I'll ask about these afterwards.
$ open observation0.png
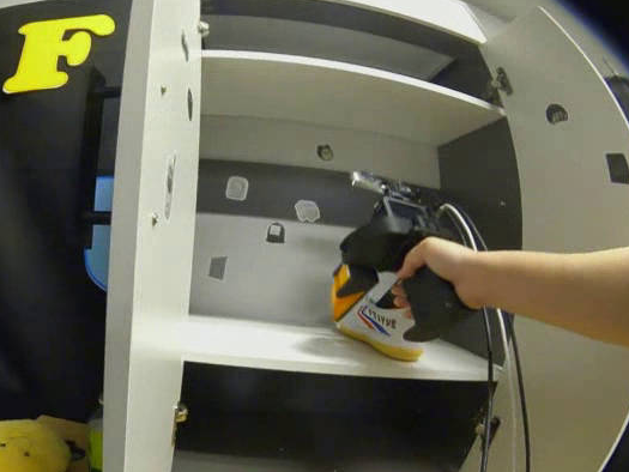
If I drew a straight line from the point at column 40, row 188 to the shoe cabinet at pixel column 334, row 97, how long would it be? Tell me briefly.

Close to 668 mm.

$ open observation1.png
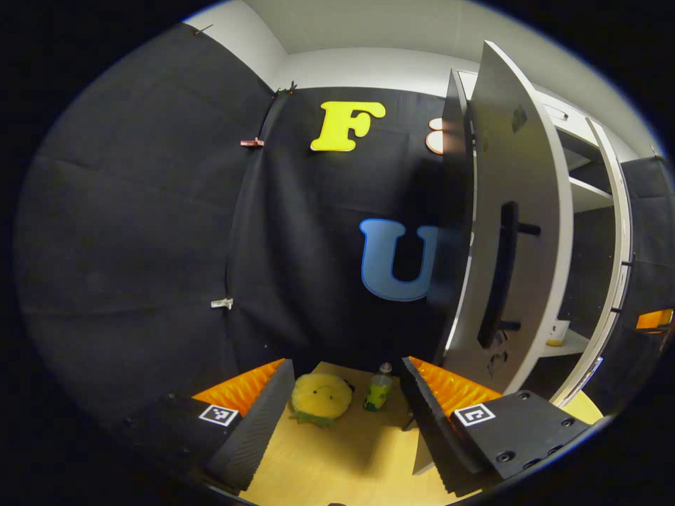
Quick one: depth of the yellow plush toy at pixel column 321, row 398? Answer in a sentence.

Its depth is about 484 mm.

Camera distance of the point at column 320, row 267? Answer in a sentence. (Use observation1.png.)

It's roughly 827 mm from the lens.

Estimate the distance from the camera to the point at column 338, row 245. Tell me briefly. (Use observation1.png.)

Roughly 812 mm.

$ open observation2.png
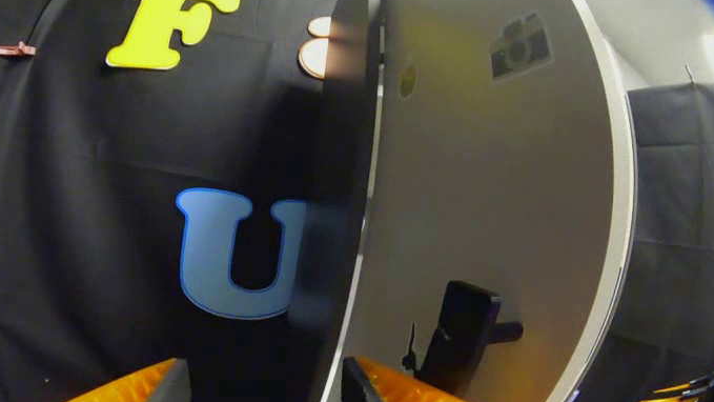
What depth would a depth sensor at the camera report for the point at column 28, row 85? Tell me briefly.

Approximately 449 mm.

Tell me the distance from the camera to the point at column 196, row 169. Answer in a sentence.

I'd say 635 mm.

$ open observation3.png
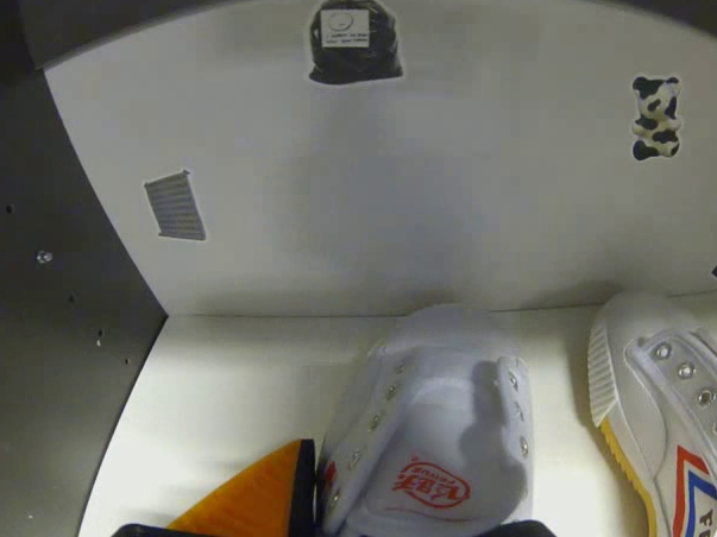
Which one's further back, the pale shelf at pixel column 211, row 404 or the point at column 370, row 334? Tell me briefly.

The point at column 370, row 334, I'd say.

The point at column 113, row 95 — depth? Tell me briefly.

About 120 mm from the camera.

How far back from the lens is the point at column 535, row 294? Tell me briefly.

Approximately 206 mm.

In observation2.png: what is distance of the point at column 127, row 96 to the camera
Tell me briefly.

580 mm from the camera.

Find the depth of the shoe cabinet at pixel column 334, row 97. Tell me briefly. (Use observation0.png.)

Approximately 611 mm.

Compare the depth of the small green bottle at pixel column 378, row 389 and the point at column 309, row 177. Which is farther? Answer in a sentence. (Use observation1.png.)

The point at column 309, row 177, it's more distant.

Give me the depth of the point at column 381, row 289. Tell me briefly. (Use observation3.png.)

203 mm or so.

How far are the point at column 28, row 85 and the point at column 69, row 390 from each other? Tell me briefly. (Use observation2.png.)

Looks like 892 mm.

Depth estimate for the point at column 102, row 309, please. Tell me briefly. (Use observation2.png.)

Looks like 546 mm.

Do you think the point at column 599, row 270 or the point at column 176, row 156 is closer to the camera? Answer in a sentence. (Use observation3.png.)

I'd say the point at column 176, row 156.

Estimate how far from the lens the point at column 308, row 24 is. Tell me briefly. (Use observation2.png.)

734 mm or so.

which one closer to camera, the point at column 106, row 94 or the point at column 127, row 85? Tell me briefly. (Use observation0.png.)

Looks like the point at column 127, row 85.

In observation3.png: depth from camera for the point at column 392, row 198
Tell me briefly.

162 mm, roughly.

